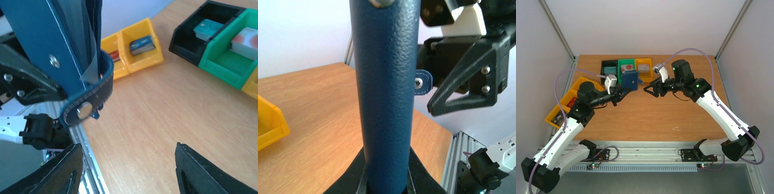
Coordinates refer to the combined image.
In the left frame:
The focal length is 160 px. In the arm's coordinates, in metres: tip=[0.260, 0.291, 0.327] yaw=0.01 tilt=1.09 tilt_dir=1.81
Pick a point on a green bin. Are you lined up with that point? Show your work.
Green bin: at (219, 66)
Spot straight below the gripper: (186, 188)
Error right in the image: about 0.134 m
Error up in the image: about 0.255 m
Image right, in the arm's axes = (cos(yaw), sin(yaw)) = (cos(0.01), sin(0.01)) = (1.000, 0.010)
Image up, in the arm's axes = (-sin(yaw), cos(yaw)) = (-0.010, 1.000)
Move = error right * image right + error up * image up = 0.134 * (1.000, 0.010) + 0.255 * (-0.010, 1.000) = (0.131, 0.256) m
Target = tip + move = (0.260, 0.291) + (0.131, 0.256) = (0.391, 0.547) m
Length of the move = sqrt(0.131^2 + 0.256^2) = 0.288 m
Lined up (within 0.02 m)? 0.288 >= 0.02, so no
